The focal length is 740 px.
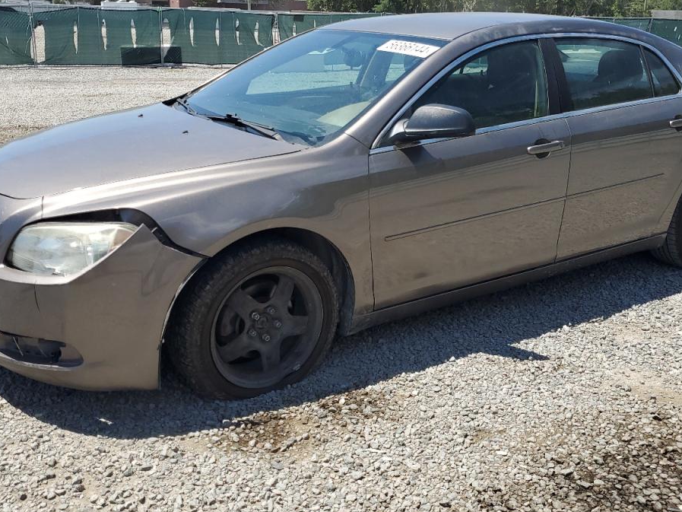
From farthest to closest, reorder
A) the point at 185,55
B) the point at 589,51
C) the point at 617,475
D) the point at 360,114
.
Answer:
the point at 185,55, the point at 589,51, the point at 360,114, the point at 617,475

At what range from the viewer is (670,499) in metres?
2.75

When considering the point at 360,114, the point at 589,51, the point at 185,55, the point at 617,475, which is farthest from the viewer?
the point at 185,55

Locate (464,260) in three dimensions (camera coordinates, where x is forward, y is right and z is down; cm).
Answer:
(382, 64, 2)

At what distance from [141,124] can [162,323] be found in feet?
4.32

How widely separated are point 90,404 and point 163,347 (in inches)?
16.6

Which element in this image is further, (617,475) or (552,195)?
(552,195)

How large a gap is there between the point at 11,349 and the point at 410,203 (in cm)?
185

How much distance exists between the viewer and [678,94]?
4.59m

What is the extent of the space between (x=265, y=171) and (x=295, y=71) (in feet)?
4.24

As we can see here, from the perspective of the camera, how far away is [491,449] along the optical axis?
3.06 meters

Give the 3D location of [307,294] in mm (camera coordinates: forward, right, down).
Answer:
(3410, -152, 176)

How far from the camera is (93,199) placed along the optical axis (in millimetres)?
2969

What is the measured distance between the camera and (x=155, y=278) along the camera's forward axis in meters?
2.97

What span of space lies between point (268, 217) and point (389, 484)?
1.19 meters

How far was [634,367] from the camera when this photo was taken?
374 centimetres

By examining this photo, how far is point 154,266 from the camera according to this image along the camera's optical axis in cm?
296

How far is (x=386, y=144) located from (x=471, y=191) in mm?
542

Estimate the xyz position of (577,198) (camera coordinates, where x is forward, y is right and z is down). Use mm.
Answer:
(4147, 1349, -325)

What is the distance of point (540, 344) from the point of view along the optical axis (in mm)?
3963

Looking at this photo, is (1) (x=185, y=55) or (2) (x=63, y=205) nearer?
(2) (x=63, y=205)

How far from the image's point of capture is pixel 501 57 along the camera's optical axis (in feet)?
12.9

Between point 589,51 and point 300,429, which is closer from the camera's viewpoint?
point 300,429
